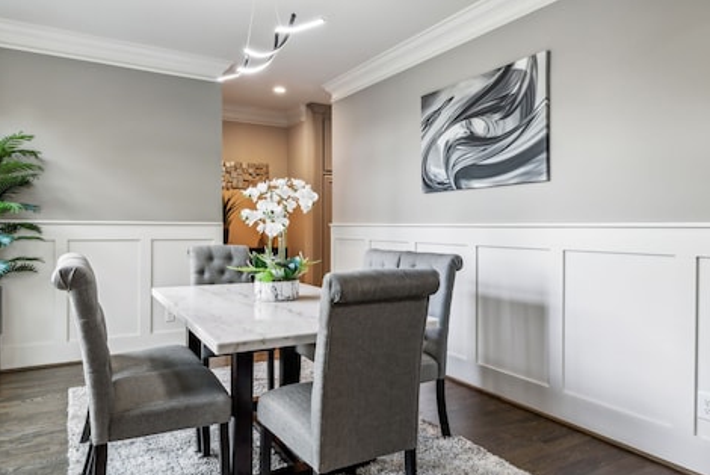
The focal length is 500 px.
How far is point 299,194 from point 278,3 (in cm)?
151

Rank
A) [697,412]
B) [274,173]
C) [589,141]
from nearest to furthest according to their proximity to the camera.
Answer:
[697,412]
[589,141]
[274,173]

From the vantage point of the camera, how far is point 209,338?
1.63 meters

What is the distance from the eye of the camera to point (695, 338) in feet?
7.27

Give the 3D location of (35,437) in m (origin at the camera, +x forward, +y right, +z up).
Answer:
(2.50, -1.61, -1.01)

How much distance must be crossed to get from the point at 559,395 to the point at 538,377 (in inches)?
6.1

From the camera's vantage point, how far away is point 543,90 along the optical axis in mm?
2846

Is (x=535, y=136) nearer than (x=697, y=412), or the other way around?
(x=697, y=412)

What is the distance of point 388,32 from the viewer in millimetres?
3610

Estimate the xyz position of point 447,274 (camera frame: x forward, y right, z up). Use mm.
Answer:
(2503, 464, -183)

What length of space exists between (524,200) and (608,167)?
21.4 inches

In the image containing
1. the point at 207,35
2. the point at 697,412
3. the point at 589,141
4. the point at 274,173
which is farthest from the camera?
the point at 274,173

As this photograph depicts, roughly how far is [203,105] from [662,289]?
3707 mm

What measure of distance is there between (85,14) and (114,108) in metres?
0.81

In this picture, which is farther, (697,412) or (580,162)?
(580,162)

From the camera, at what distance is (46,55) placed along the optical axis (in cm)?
367

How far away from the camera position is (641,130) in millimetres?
2413

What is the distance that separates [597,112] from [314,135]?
3934 millimetres

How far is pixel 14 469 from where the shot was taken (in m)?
2.18

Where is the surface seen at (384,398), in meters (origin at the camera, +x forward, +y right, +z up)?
(1.63, 0.10, -0.52)

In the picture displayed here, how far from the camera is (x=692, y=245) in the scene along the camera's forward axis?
2218 millimetres

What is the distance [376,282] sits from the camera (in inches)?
58.7

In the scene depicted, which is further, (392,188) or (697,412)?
(392,188)
